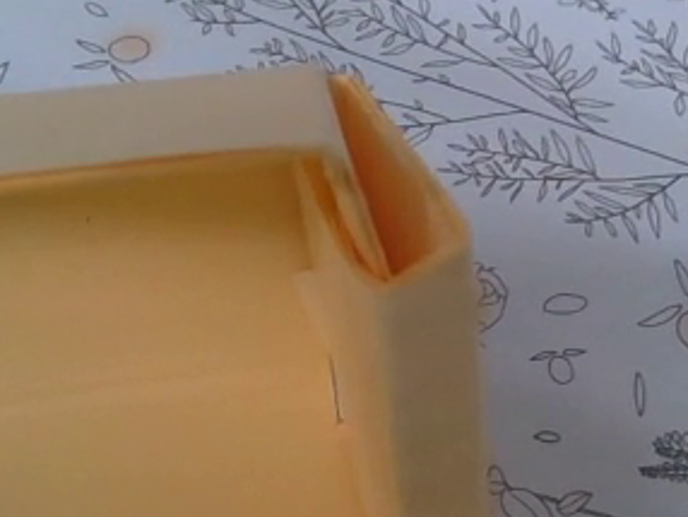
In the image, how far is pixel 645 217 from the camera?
0.184 meters

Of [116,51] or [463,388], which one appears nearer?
[463,388]

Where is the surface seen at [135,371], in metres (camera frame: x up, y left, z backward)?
(-0.012, 0.022, -0.102)

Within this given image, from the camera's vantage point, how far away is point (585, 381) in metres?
0.164

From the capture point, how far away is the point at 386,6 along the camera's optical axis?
8.57 inches

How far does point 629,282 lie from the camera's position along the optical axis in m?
0.175

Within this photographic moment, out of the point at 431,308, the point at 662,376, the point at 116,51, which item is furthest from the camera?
the point at 116,51

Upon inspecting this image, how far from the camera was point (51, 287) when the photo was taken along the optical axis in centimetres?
9.8

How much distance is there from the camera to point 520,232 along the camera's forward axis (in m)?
0.182

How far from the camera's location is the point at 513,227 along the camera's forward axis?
7.21 inches

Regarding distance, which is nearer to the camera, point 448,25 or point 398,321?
point 398,321

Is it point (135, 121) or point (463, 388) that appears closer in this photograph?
point (463, 388)

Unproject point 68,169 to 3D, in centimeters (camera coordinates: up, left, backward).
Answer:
(0.7, 2.2, -7.9)

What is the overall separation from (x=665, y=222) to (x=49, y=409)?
0.127 meters

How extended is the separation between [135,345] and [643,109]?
0.138 metres

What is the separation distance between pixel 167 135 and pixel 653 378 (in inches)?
4.45

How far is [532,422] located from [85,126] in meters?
0.102

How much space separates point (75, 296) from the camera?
0.323ft

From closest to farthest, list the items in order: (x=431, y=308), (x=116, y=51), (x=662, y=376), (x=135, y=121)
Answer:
(x=431, y=308) < (x=135, y=121) < (x=662, y=376) < (x=116, y=51)

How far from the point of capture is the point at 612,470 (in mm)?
154

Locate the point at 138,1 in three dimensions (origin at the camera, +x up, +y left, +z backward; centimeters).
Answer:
(5.7, 4.5, -21.8)

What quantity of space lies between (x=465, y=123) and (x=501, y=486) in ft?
0.262

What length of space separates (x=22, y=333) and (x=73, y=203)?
16mm
